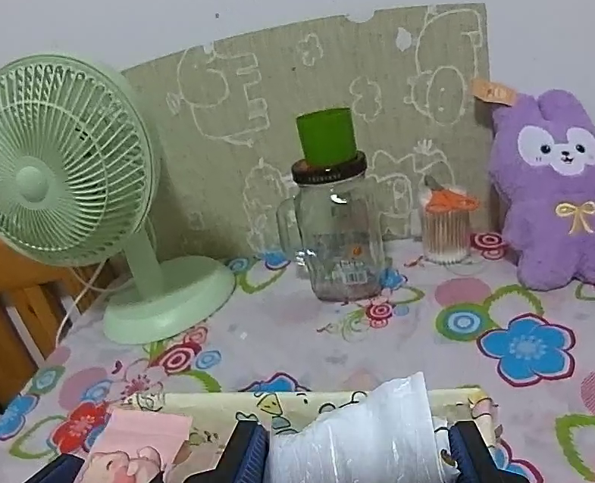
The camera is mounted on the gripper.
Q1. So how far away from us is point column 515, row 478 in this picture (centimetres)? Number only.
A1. 7.9

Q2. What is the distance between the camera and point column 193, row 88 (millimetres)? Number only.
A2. 549

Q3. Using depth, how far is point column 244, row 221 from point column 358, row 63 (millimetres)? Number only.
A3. 248

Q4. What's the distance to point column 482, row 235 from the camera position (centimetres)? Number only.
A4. 53.3

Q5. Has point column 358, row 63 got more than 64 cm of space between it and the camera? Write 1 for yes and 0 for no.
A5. 0

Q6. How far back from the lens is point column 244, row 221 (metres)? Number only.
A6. 0.612

